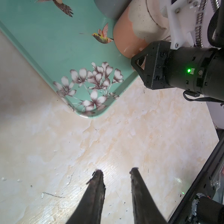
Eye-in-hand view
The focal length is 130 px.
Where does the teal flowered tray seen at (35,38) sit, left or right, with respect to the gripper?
Left

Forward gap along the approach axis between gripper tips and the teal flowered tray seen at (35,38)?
17.0 centimetres

